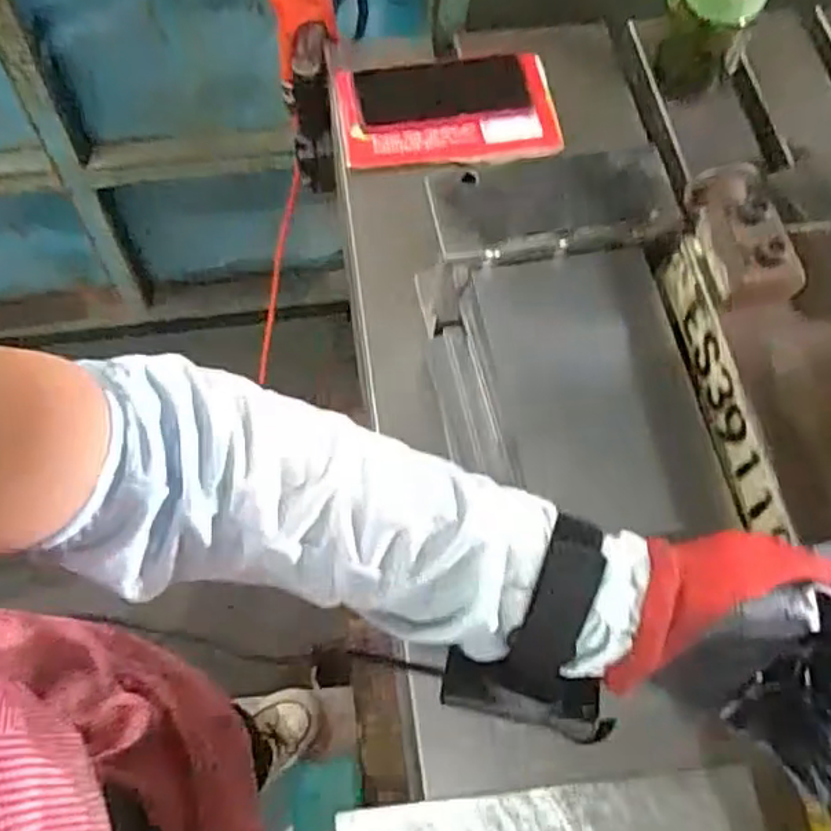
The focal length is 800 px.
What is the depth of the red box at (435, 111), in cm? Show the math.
Edge pixels: (338, 125), (554, 102)
Real span ≈ 20.2 cm
Span in the image = √((554 − 338)² + (125 − 102)²) = 217 px
Distance from the camera = focal length × real span ÷ span in the image = 800 × 20.2 ÷ 217 = 74.5 cm
